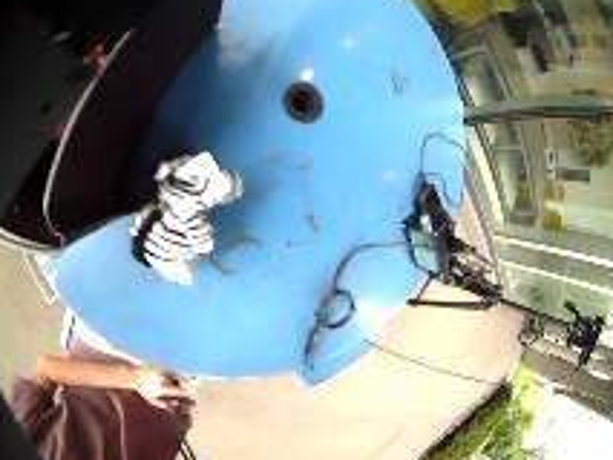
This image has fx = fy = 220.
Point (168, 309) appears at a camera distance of 30.2 centimetres.
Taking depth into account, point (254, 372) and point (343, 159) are 44.6 centimetres apart.
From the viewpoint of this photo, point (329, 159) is 36.7 centimetres away.
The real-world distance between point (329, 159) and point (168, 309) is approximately 36.7 centimetres.
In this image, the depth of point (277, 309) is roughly 37.8 centimetres.
